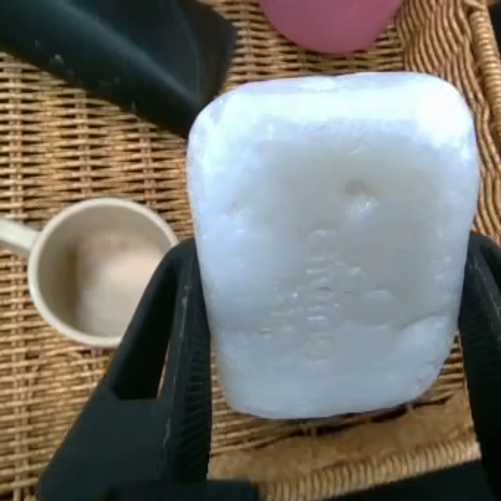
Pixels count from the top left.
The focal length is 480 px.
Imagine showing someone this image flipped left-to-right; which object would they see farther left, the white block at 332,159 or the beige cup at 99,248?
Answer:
the white block
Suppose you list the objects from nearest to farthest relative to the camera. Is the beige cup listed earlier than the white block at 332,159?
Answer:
no
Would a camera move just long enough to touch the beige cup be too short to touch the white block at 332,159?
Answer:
no
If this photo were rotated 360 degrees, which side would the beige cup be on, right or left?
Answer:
left
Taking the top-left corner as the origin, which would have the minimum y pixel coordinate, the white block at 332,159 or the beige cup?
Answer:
the white block
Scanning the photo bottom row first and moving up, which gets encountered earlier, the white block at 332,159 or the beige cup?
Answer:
the beige cup
